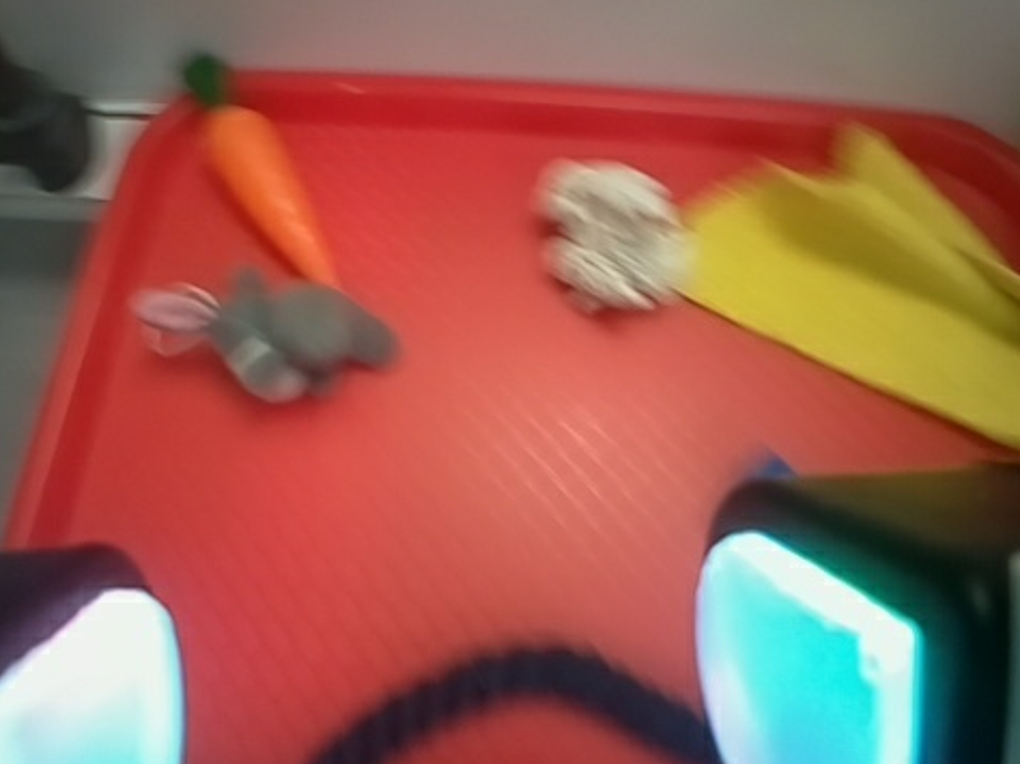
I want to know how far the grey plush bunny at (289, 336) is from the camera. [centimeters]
24.6 centimeters
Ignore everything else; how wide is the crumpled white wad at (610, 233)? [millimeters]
53 millimeters
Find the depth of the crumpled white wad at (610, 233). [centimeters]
28.5 centimeters
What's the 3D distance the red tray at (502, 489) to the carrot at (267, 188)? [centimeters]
15.5 centimeters
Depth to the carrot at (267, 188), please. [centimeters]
29.6 centimeters
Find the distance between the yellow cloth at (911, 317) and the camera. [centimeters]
28.1 centimeters
